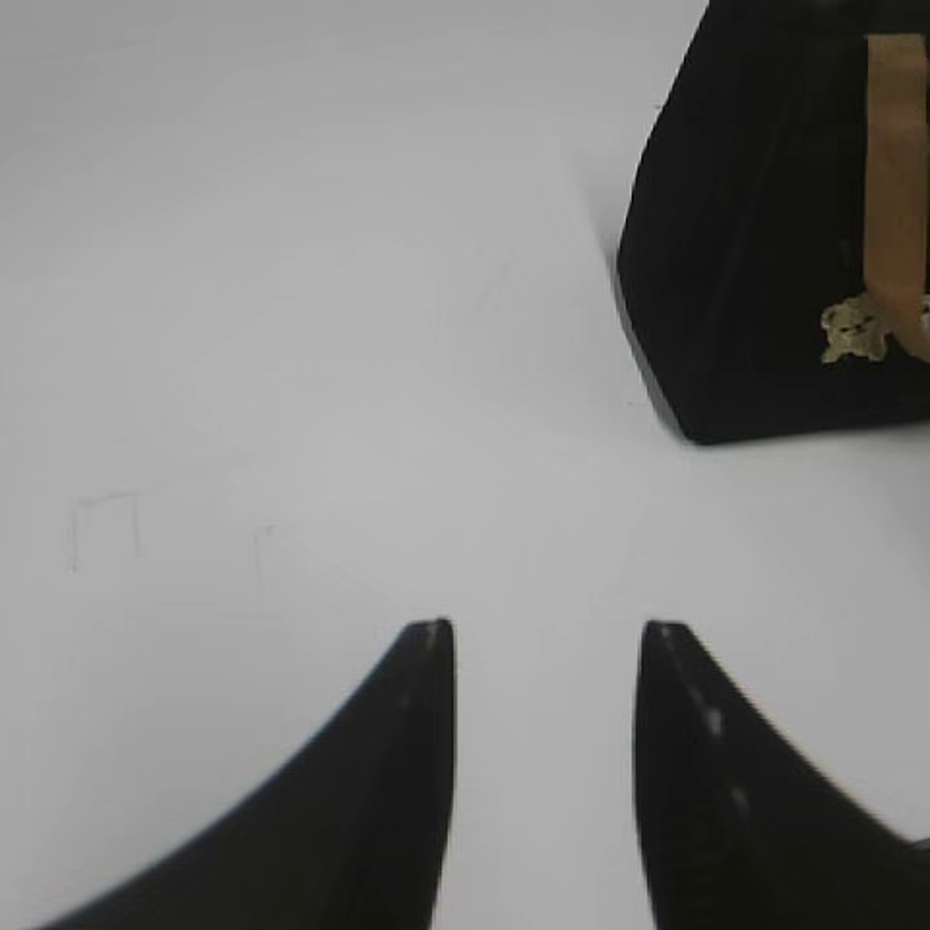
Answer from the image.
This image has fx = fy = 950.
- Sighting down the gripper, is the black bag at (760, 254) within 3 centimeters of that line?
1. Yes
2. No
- 2.
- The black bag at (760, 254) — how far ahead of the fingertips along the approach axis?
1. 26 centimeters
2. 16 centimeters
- 1.
